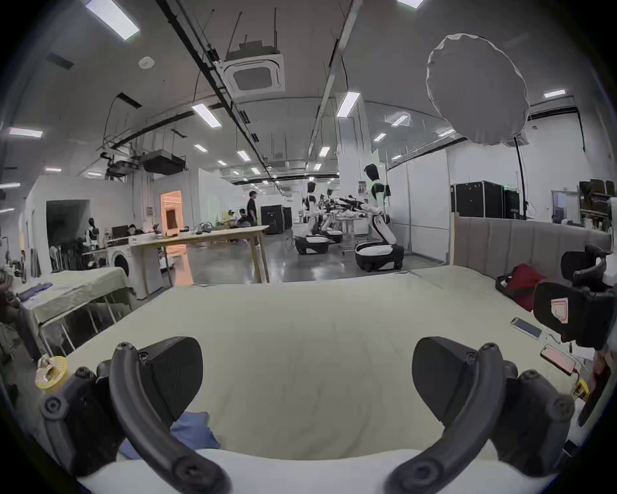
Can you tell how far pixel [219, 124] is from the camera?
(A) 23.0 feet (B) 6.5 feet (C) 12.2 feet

C

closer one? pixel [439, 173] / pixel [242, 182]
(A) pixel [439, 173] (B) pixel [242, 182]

A

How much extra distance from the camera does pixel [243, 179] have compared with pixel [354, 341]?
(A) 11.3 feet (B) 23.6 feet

B

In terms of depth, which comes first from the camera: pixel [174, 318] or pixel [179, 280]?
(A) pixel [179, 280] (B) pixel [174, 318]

B

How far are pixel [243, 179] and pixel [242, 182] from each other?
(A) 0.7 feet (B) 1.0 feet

A

